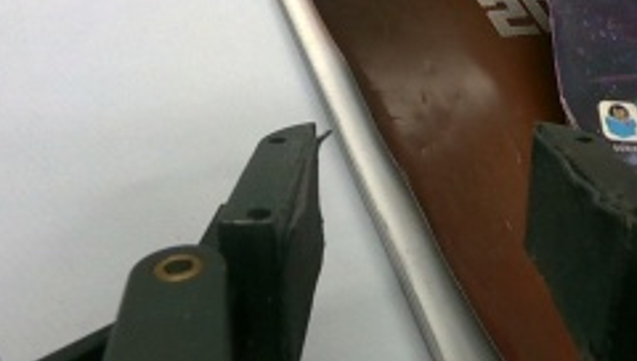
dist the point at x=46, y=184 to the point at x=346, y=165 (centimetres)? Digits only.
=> 7.4
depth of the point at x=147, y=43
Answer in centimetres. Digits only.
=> 17.4
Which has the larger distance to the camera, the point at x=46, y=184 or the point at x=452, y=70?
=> point at x=452, y=70
